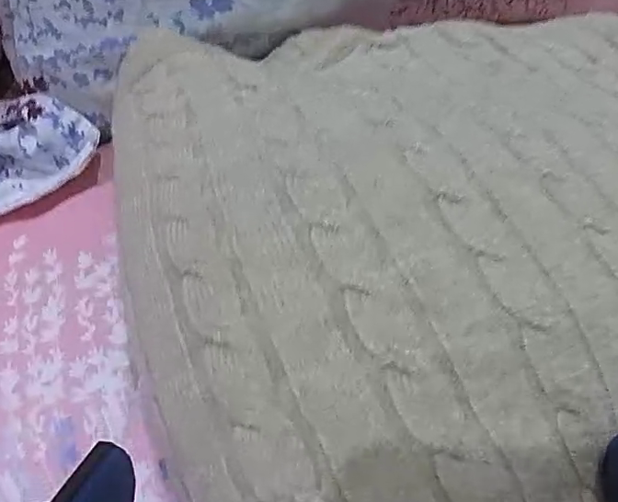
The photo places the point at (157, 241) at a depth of 14 cm.
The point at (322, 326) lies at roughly 12 cm from the camera.
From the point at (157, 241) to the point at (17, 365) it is 7 cm.
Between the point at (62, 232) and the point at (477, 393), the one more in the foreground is the point at (477, 393).
